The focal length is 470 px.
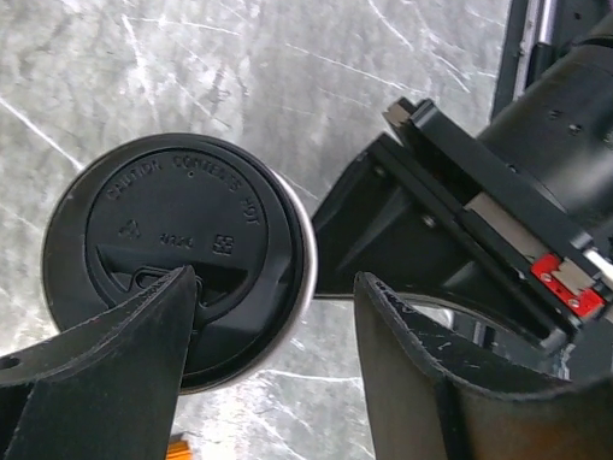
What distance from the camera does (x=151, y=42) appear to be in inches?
10.85

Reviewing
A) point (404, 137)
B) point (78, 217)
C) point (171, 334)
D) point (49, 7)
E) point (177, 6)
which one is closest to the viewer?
point (171, 334)

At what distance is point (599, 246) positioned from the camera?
0.545 feet

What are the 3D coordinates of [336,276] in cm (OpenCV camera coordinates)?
(1.2, 1.9, 19.7)

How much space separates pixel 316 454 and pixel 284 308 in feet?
0.561

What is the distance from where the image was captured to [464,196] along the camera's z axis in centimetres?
17.2

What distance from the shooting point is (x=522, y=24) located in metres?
0.389

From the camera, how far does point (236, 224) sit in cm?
15.9

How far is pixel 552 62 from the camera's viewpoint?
386 millimetres

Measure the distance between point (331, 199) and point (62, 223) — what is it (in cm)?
10.4

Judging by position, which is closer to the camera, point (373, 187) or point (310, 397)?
point (373, 187)

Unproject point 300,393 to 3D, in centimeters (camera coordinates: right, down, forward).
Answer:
(-0.4, 9.9, 28.7)

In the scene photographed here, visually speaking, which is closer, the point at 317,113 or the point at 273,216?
the point at 273,216

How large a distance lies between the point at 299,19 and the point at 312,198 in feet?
0.397

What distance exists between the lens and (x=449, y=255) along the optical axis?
173 millimetres

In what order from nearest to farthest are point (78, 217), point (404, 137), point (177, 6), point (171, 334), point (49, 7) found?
point (171, 334) → point (78, 217) → point (404, 137) → point (49, 7) → point (177, 6)

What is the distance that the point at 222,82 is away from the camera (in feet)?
0.948

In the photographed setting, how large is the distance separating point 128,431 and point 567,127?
0.158 metres

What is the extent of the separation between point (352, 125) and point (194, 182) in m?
0.182

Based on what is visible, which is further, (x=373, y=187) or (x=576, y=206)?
(x=373, y=187)

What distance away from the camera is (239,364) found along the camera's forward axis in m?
0.150

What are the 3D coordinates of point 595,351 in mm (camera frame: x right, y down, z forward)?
(225, 94, 371)

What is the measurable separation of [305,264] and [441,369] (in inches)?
3.47
